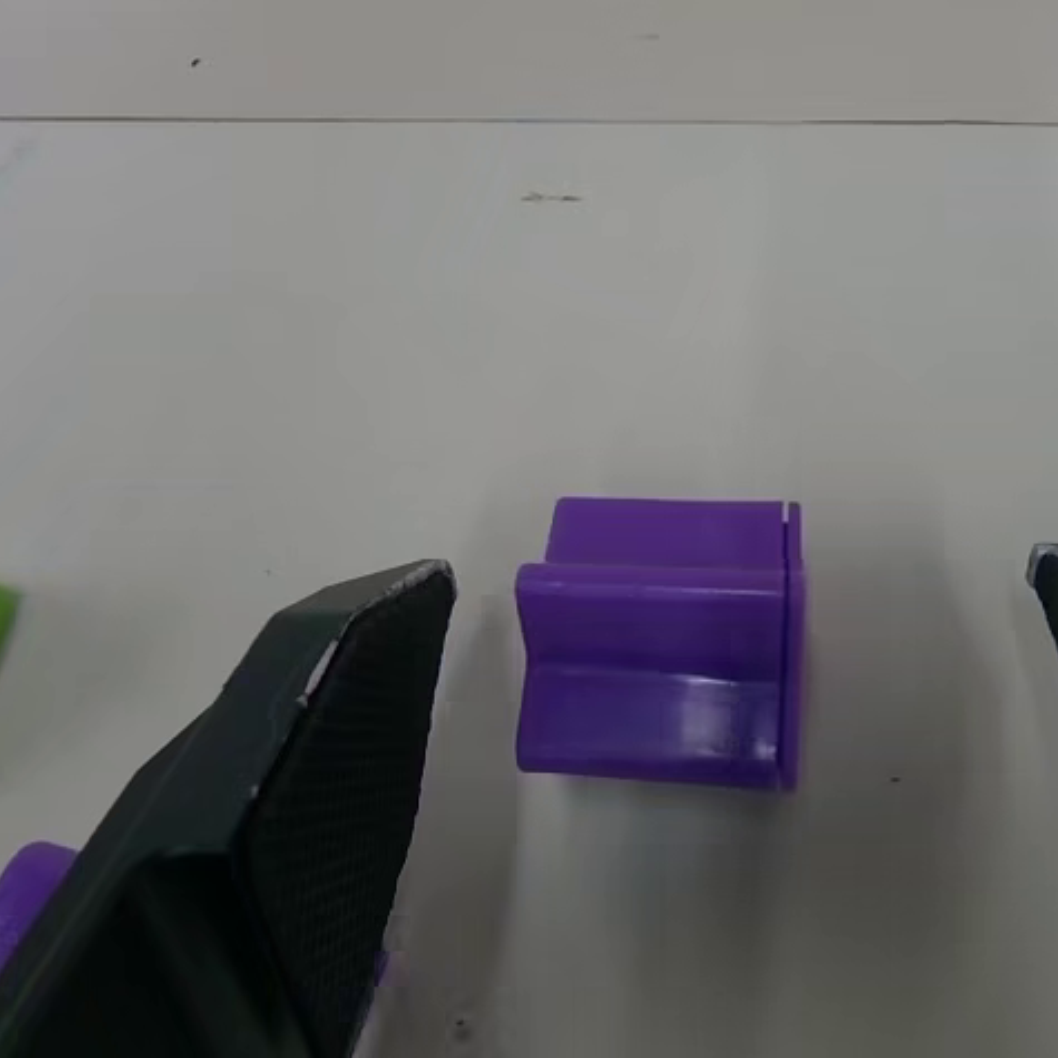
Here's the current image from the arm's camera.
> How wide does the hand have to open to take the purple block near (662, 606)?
Around 1 inch.
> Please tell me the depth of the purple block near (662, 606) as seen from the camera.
Around 4 inches.
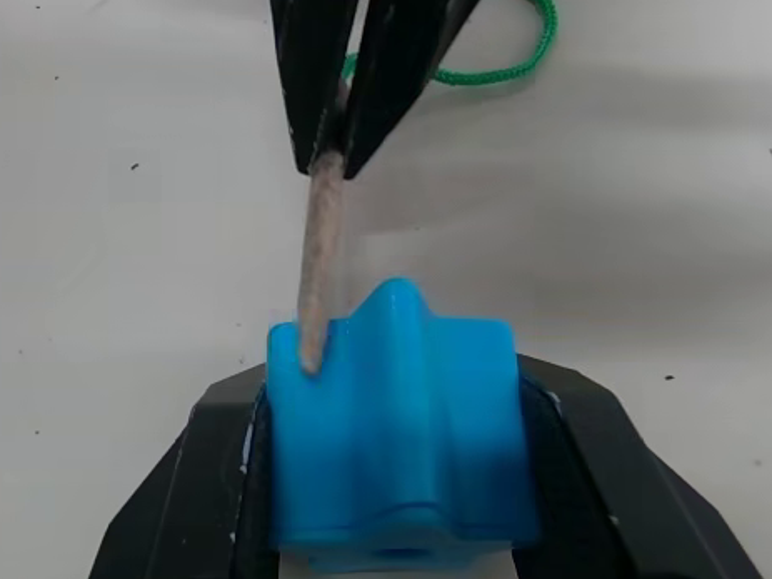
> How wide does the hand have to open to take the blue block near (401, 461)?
Around 1 inch.
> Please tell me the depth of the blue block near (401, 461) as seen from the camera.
Around 3 inches.
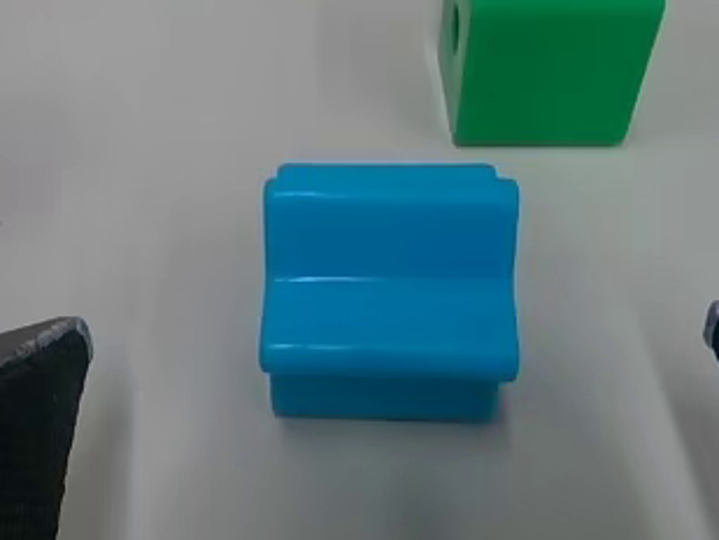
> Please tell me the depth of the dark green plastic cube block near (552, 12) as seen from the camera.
Around 6 inches.
